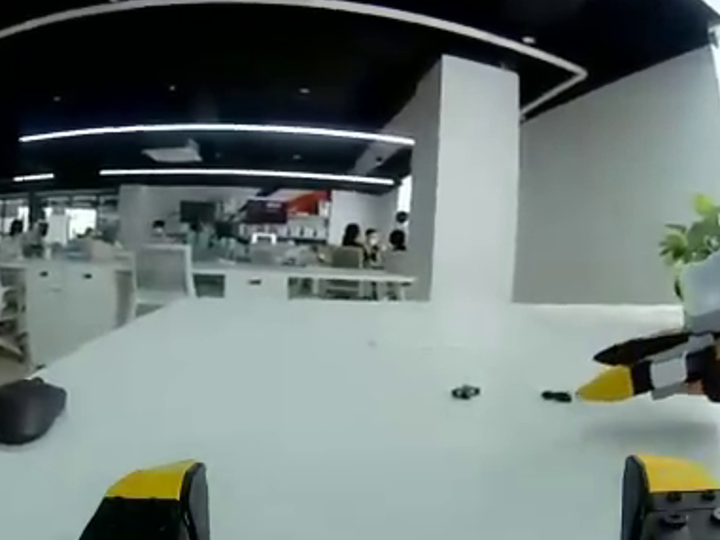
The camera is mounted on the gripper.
What's the depth of the spot at pixel 586,133 in this frame? In meters, please. Digits only. 2.88
Say which is more distant from the camera: the spot at pixel 592,425 or the spot at pixel 637,163. spot at pixel 637,163
Kindly provide the distance between the spot at pixel 637,163 and the spot at pixel 541,276. In meters, please. Digits only. 1.51
how far away is the spot at pixel 582,295 from the camera in this shot
In meters, please. Digits only. 2.94
